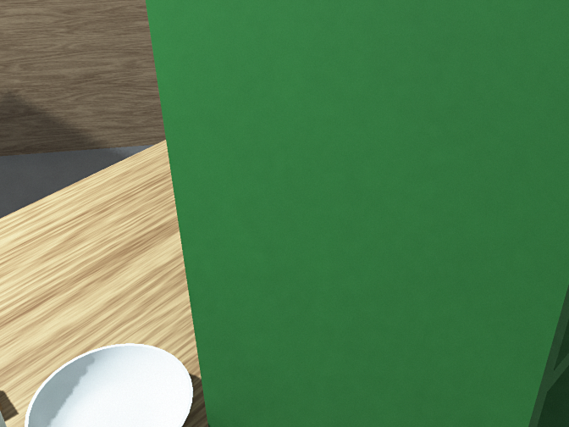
What is the true 3D distance from the spot at [349, 196] to the spot at [222, 349]? Use a full sentence.
The vector from the spot at [349, 196] to the spot at [222, 349] has a length of 9.2 inches.
Distance from camera: which is greater, the spot at [251, 407] or the spot at [349, 196]? Use a full sentence.
Ranking the spot at [251, 407] and the spot at [349, 196] by depth, the farther comes out as the spot at [251, 407].
i need the depth for the spot at [90, 376]
Use a full sentence.
The camera sees the spot at [90, 376] at a depth of 25.5 inches.
What's the range from the camera to the spot at [222, 349]? Use a full sentence.
The estimated depth of the spot at [222, 349] from the camera is 19.9 inches.
Need depth of the spot at [231, 293] from the camera. Use a full sentence.
The scene depth at the spot at [231, 293] is 17.9 inches.
Has the spot at [80, 387] got more than 16 inches of space between it and the camera?
Yes
